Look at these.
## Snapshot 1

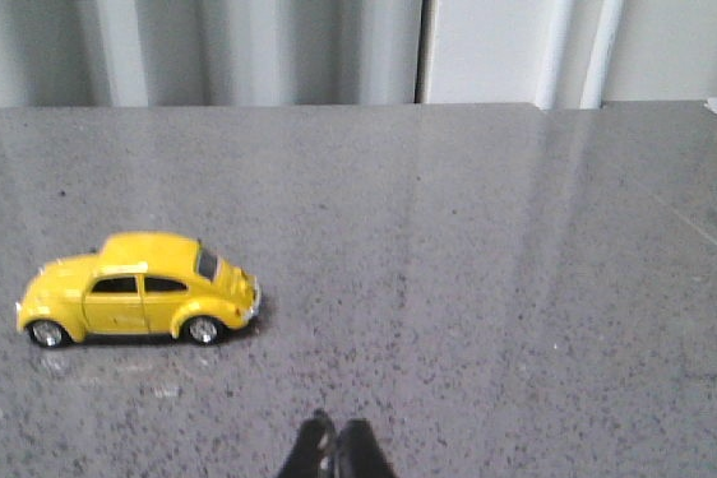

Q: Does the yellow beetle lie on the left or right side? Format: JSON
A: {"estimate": "left"}
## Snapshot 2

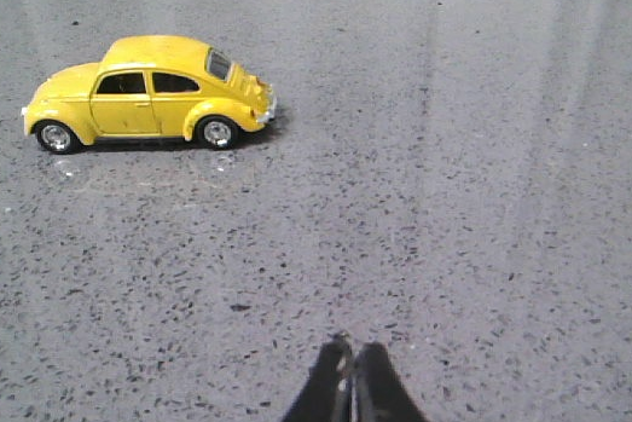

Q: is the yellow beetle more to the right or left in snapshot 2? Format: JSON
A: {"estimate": "left"}
